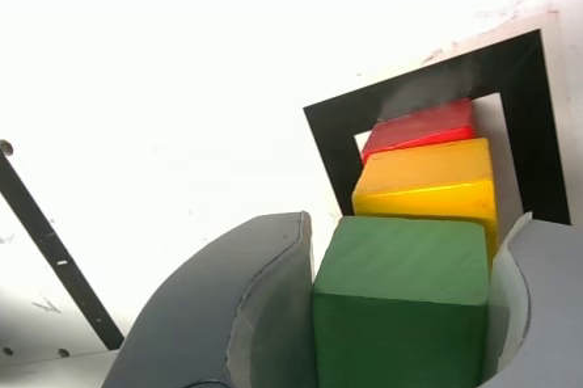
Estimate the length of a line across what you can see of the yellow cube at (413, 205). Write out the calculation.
Physical size ≈ 4.0 cm
Endpoints: (356, 211), (494, 197)
Size in the image = sqrt((494 - 356)^2 + (211 - 197)^2) = 139 px
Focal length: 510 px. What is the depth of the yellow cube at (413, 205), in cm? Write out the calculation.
Depth = focal length * physical size / size in the image = 510 * 4.0 / 139 = 14.7 cm
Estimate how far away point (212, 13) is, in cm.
21.2
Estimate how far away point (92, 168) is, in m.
0.27
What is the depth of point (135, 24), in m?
0.22
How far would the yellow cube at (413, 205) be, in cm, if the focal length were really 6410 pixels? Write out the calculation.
Depth = focal length * physical size / size in the image = 6410 * 4.0 / 139 = 184.5 cm
